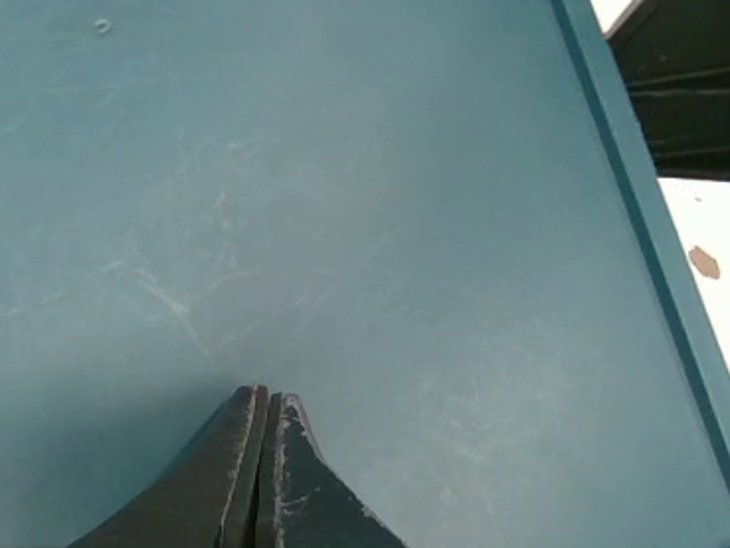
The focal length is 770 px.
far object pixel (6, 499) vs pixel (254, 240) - pixel (254, 240)
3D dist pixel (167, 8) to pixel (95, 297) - 0.06 m
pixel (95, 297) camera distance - 0.14 m
